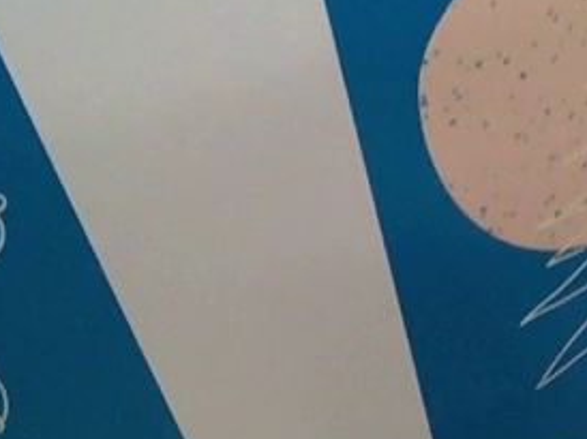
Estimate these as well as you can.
(1) Which one is deeper in the image, pixel (54,401) or pixel (166,88)?
(1) pixel (54,401)
(2) pixel (166,88)
Solution: (1) pixel (54,401)
(2) does pixel (416,43) sit closer to the lens than pixel (223,407) does
(1) No
(2) Yes
Solution: (2) Yes
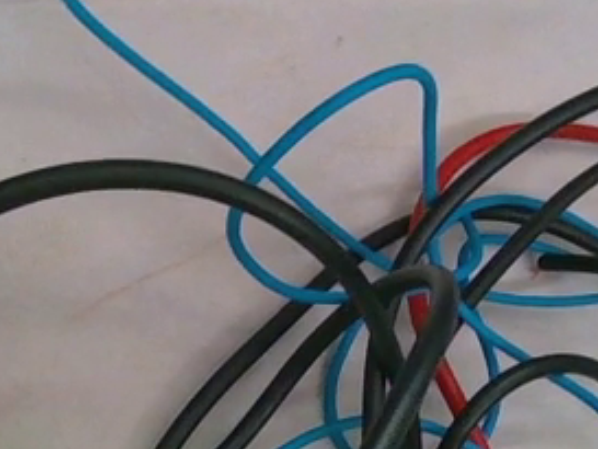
(3) does pixel (198,408) sit closer to the lens than pixel (404,55) does
(1) Yes
(2) No
Solution: (1) Yes
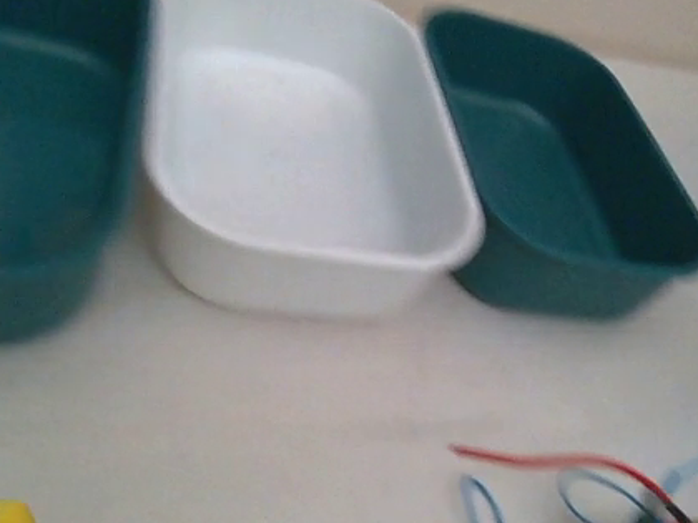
(4) does pixel (208,193) sit closer to the lens than pixel (499,181) does
(1) Yes
(2) No
Solution: (1) Yes
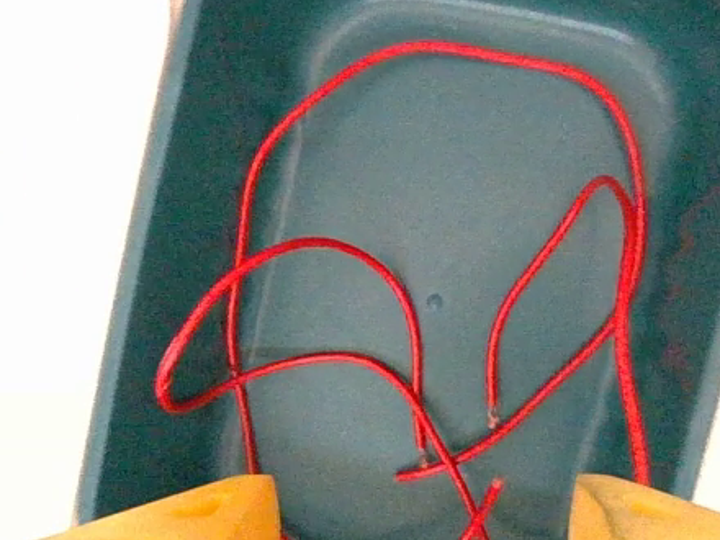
(5) does pixel (30,64) sit closer to the lens than pixel (568,290) does
(1) Yes
(2) No
Solution: (2) No
